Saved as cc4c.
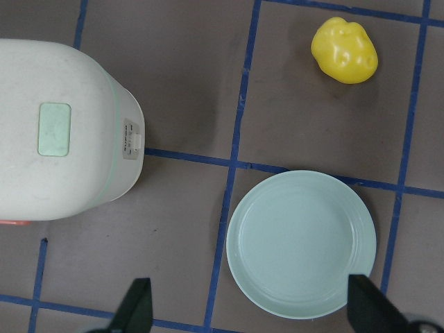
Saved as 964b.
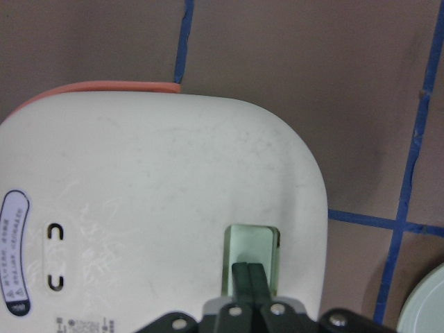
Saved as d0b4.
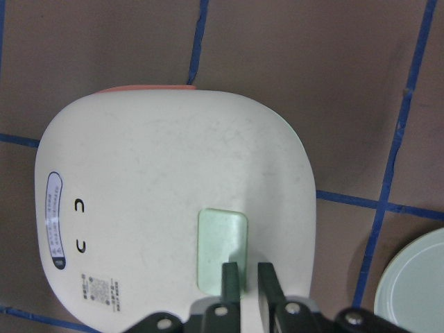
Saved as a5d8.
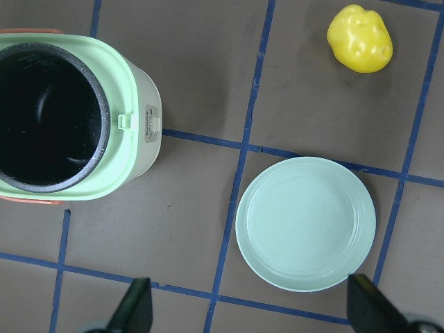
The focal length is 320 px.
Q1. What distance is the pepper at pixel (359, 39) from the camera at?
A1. 409 millimetres.

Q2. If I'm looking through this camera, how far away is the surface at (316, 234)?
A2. 484 millimetres.

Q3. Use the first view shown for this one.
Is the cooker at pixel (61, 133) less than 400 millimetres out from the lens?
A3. Yep.

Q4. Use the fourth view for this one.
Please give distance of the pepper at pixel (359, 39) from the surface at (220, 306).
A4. 437 millimetres.

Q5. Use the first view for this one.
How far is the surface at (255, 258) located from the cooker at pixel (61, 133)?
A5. 298 millimetres.

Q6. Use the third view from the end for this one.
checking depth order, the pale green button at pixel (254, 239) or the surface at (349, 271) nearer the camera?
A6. The pale green button at pixel (254, 239).

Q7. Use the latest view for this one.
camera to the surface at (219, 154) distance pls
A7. 481 millimetres.

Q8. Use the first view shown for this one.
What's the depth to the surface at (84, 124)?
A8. 273 millimetres.

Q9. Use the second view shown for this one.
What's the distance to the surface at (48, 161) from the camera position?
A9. 149 millimetres.

